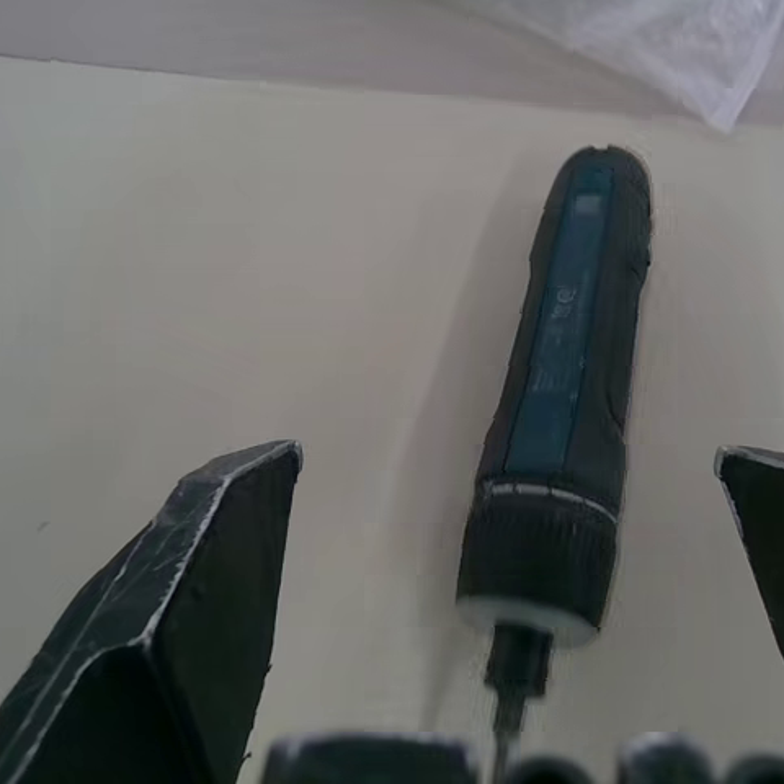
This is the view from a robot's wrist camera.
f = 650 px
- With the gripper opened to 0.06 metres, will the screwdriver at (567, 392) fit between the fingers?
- yes
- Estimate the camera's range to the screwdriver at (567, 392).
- about 16.8 centimetres
